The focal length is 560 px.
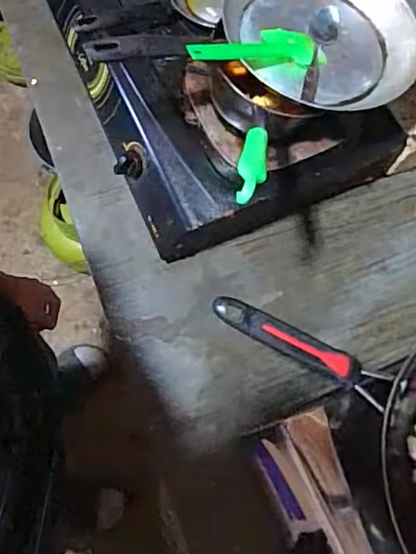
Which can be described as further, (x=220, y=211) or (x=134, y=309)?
(x=134, y=309)

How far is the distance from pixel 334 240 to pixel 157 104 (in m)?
0.333

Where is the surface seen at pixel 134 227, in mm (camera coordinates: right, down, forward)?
(-113, -78, 850)

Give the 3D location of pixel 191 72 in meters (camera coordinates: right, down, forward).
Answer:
(-0.022, -0.295, 0.770)

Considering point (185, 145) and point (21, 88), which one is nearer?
point (185, 145)

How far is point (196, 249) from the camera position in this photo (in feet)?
2.726

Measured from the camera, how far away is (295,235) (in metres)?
0.864

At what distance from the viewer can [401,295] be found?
861mm

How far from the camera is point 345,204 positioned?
0.874 metres

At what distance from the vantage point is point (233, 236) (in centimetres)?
85.2

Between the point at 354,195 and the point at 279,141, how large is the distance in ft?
0.590

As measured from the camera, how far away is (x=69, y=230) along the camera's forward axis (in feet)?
4.123

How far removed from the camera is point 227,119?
2.372 ft

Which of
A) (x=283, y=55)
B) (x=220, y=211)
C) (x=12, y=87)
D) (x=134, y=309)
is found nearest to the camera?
(x=283, y=55)

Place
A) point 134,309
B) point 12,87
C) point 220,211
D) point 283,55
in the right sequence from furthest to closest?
point 12,87 > point 134,309 > point 220,211 > point 283,55

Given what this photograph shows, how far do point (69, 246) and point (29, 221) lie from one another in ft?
0.971

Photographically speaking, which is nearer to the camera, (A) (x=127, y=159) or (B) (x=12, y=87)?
(A) (x=127, y=159)

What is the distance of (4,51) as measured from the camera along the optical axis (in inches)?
53.29

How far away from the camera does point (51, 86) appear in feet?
2.848

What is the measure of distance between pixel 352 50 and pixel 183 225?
0.315 metres

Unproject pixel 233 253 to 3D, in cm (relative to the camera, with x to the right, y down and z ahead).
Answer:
(3.5, -3.8, 84.7)

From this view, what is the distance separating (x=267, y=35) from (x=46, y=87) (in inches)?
15.71

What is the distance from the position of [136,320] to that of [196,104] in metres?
0.322
